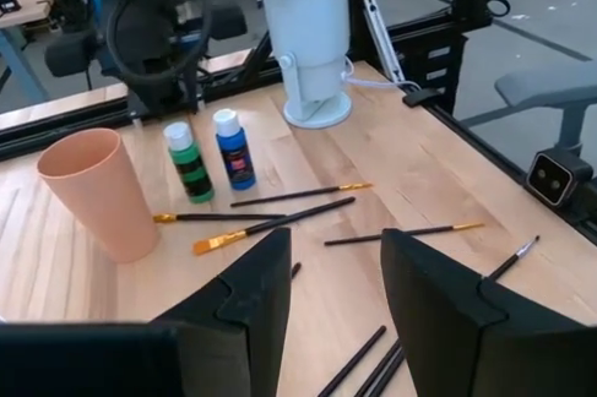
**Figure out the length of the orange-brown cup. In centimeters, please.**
14.3 cm end to end.

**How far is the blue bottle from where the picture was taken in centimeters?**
The camera is 45.4 cm from the blue bottle.

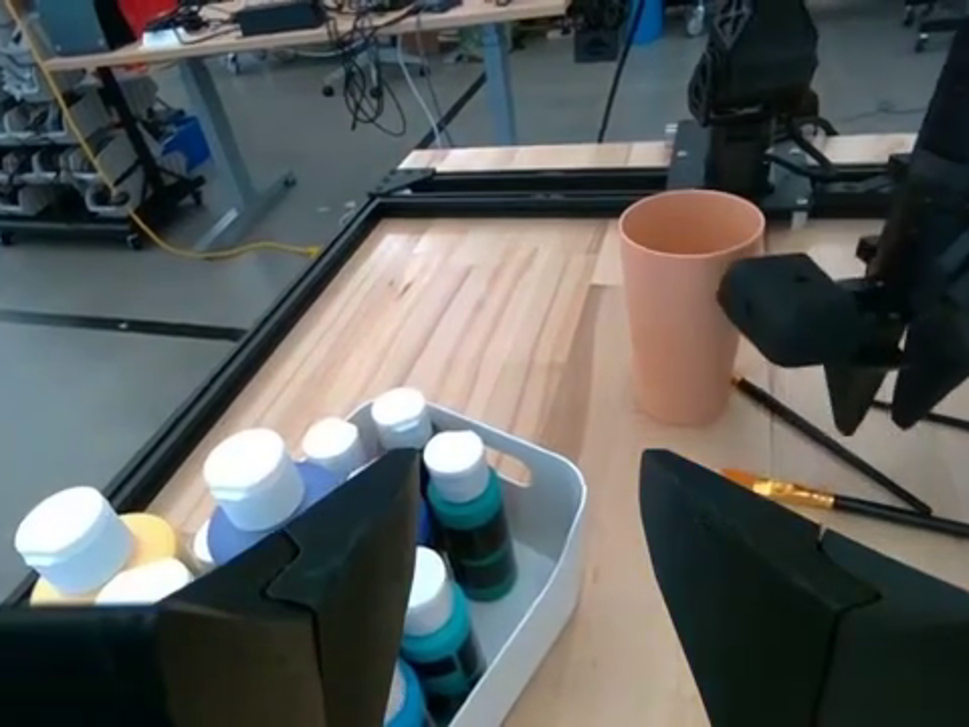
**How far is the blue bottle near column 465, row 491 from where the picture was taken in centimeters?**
The camera is 29.2 cm from the blue bottle near column 465, row 491.

